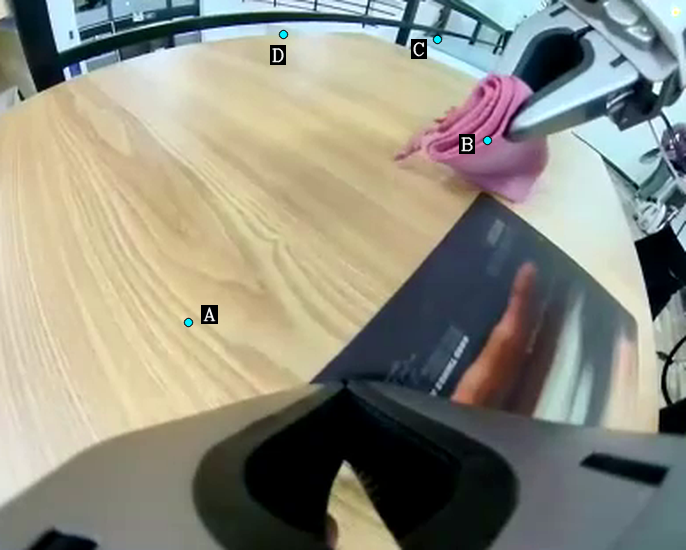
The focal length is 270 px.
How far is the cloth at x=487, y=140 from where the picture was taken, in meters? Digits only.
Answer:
0.152
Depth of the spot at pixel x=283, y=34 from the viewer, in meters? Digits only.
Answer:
0.456
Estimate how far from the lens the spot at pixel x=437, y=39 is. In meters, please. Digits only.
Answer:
1.065
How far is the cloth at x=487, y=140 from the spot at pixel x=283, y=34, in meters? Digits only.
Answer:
0.594
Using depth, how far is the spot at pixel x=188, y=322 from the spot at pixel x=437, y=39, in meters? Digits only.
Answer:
1.692
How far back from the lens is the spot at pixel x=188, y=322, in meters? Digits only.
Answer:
0.113
